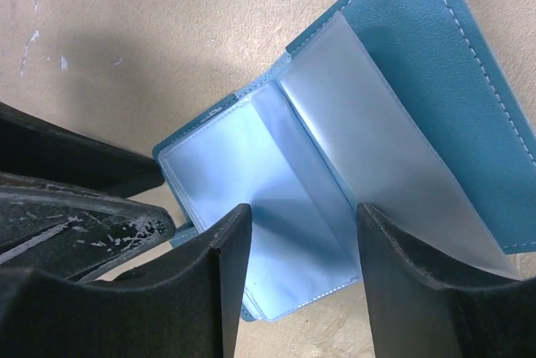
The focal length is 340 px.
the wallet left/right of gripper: right
